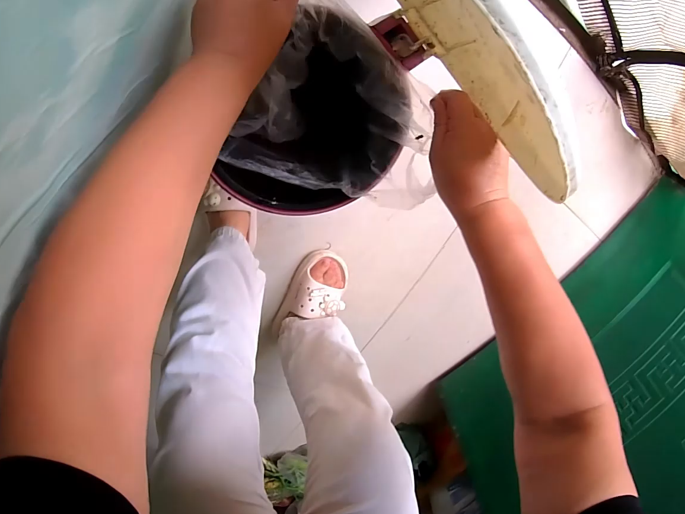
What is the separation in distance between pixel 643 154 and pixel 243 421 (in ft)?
3.506

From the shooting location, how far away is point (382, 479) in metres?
0.367

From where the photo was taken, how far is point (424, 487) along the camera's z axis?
107.5 centimetres

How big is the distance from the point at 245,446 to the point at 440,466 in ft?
3.047

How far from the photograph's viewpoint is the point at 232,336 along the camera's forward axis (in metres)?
0.426

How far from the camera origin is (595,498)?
0.150 m

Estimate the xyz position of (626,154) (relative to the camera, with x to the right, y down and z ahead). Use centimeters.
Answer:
(72.3, -26.1, 68.4)

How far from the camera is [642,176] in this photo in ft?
2.367

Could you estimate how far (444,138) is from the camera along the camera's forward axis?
11.59 inches

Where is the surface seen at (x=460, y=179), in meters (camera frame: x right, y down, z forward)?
(0.098, -0.064, 0.286)

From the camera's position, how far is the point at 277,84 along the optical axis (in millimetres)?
261

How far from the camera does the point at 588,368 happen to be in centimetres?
22.1

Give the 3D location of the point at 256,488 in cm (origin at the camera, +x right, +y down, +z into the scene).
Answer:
(-9.1, 25.3, 33.1)

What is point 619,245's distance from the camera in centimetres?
75.6
